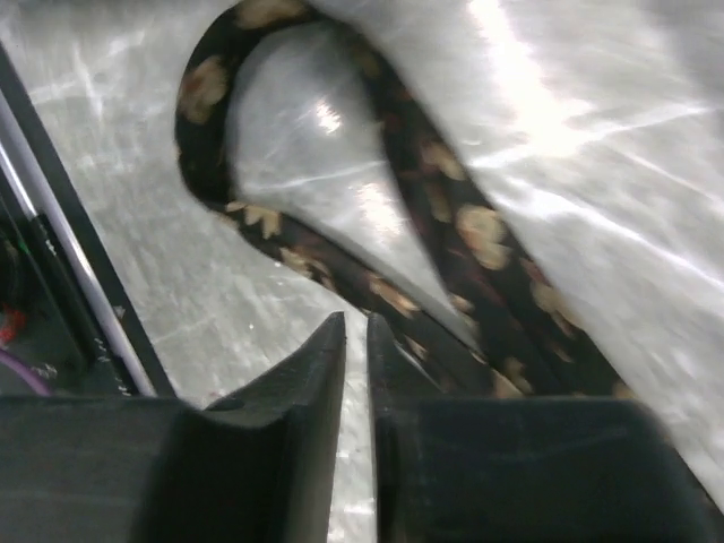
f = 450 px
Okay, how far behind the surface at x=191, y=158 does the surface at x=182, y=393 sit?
64 millimeters more distance.
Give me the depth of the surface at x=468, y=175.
215 millimeters.
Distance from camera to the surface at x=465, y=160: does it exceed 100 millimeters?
yes
